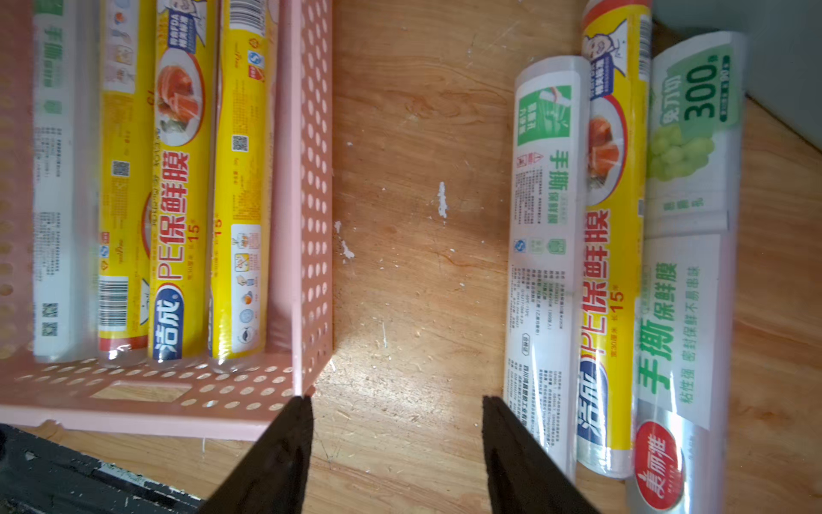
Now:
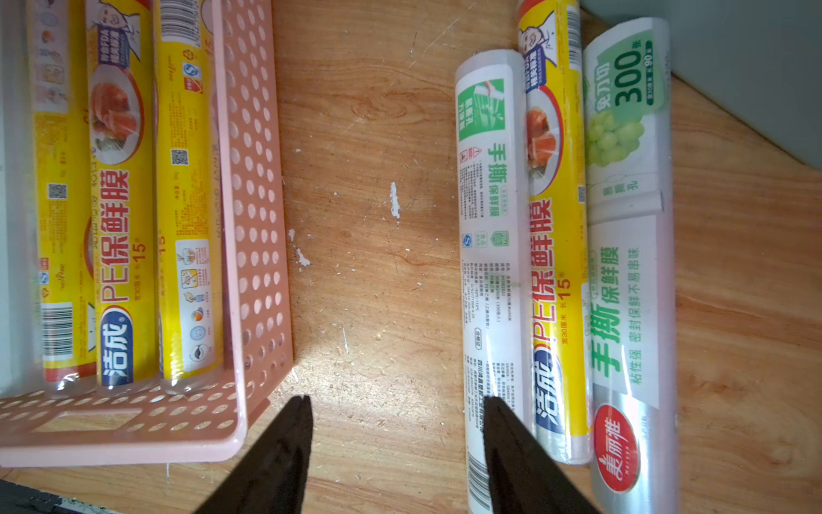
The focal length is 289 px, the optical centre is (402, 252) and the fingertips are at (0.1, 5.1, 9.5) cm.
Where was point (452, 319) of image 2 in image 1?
[493, 322]
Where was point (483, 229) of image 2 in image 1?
[539, 236]
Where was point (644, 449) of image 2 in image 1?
[689, 470]
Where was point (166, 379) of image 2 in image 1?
[214, 358]
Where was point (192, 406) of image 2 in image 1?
[240, 386]
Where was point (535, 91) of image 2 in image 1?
[599, 100]
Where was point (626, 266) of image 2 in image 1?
[684, 283]
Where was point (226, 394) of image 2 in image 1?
[270, 377]
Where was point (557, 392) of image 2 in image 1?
[600, 404]
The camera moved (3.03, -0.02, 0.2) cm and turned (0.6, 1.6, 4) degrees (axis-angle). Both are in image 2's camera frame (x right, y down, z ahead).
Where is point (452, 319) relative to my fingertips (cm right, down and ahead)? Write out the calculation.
In image 1: (493, 322)
Lens distortion: small
Corrected for the turn = (493, 322) rotated by (-0.6, -1.6, -4) degrees = (489, 318)
Parallax in x = 489 - 452 = 37 px
Pixels from centre = 489 - 402 = 87 px
Depth = (focal length * move right - pixels from centre * move ahead) / parallax = (289 * 3.03 - 87 * 0.2) / 37 = (875.67 - 17.4) / 37 = 858.27 / 37 = 23.2 cm
Right of the camera ~ 4.0 cm
Down from the camera ~ 5.0 cm
From the fingertips = (right, down, depth) - fingertips = (4.0, 5.0, 23.2) - (0.1, 5.1, 9.5) = (3.9, -0.1, 13.7) cm
Between the fingers? no
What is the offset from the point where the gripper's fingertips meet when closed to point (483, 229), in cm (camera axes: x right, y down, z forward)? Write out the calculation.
In image 1: (539, 236)
Lens distortion: small
Corrected for the turn = (539, 236) rotated by (-0.6, -1.6, -4) degrees = (528, 230)
Parallax in x = 528 - 483 = 45 px
Pixels from centre = 528 - 402 = 126 px
Depth = (focal length * move right - pixels from centre * move ahead) / parallax = (289 * 3.03 - 126 * 0.2) / 45 = (875.67 - 25.2) / 45 = 850.47 / 45 = 18.9 cm
Right of the camera = (x - centre x) * depth / focal length = (483 - 402) * 18.9 / 289 = 5.3 cm
Down from the camera = (y - centre y) * depth / focal length = (229 - 252) * 18.9 / 289 = -1.5 cm
From the fingertips = (right, down, depth) - fingertips = (5.3, -1.5, 18.9) - (0.1, 5.1, 9.5) = (5.2, -6.6, 9.4) cm
Between the fingers? no
